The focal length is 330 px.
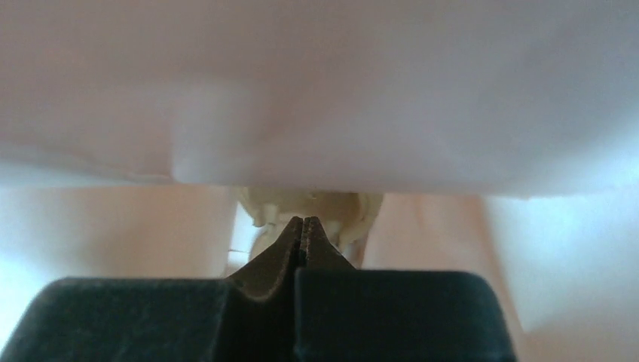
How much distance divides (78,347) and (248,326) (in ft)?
0.07

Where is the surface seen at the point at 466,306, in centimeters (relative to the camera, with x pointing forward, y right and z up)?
(3.2, 1.4, -1.2)

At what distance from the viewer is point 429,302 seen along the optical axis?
0.03 m

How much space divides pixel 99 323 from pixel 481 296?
1.47 inches

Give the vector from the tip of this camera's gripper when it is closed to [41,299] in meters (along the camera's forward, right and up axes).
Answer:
(-0.118, -0.019, 0.006)

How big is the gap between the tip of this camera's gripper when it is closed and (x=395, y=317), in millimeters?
119

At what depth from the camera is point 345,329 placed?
30 millimetres

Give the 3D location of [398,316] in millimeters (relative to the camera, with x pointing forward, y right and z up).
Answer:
(32, 8, -13)

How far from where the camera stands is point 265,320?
5.1 cm

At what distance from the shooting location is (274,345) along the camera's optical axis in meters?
0.06

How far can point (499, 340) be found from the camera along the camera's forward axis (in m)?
0.03

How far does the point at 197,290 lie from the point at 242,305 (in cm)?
1.1

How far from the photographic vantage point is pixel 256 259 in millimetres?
94

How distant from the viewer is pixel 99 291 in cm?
3.3

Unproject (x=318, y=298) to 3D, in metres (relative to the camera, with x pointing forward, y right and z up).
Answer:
(0.038, 0.000, -0.013)

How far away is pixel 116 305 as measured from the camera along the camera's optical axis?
1.26 inches

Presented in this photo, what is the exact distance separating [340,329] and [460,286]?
0.01 metres

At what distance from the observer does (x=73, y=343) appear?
1.16 inches

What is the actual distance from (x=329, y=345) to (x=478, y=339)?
14 millimetres
